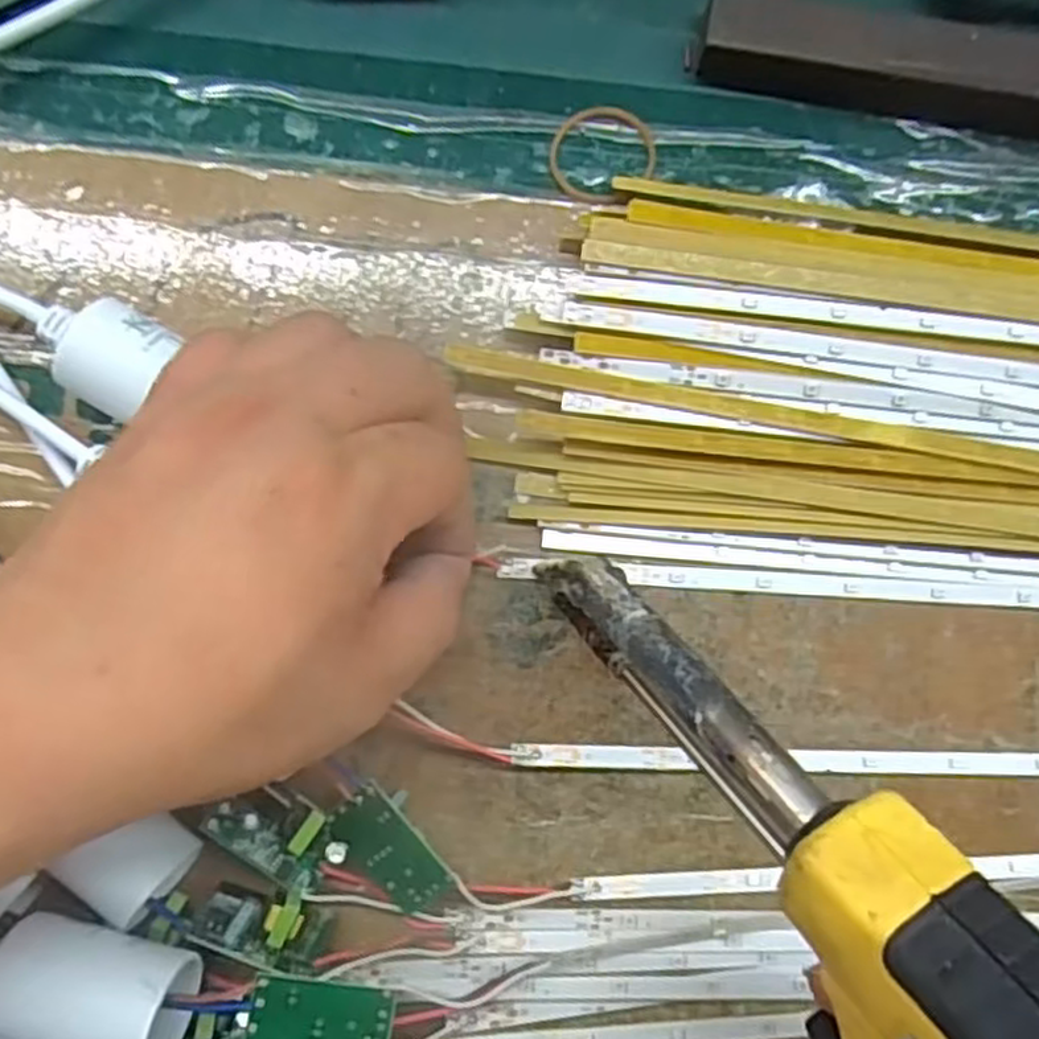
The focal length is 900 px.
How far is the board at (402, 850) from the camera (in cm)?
24.1
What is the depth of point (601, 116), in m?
0.271
